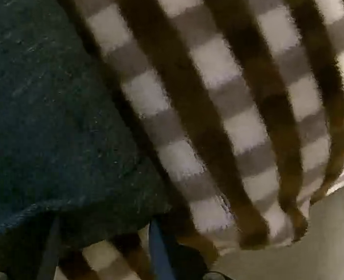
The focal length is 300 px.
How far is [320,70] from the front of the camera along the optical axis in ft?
0.317

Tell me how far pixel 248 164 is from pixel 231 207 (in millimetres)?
18

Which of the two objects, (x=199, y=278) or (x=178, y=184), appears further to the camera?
(x=178, y=184)

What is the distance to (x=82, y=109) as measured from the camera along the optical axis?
0.095m

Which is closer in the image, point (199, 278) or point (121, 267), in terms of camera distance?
point (199, 278)

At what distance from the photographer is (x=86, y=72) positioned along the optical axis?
9.5 centimetres

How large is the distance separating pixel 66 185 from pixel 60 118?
0.023 metres

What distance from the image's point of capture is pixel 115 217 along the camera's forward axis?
0.101 m

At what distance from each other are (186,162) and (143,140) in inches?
0.65

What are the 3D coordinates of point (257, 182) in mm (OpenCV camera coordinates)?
(33, 16, 110)

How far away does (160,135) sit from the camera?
0.336 feet

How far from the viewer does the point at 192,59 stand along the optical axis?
0.095m

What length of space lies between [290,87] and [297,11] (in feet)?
0.087

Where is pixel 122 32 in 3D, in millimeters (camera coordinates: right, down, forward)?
(-15, -36, 94)

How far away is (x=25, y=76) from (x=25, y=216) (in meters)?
0.049

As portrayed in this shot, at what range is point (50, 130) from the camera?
0.094 m

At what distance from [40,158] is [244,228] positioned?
84 mm

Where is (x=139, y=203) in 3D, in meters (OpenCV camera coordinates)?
(-0.011, 0.022, 0.101)

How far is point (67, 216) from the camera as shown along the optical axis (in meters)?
0.098

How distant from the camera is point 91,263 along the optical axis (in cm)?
11.0
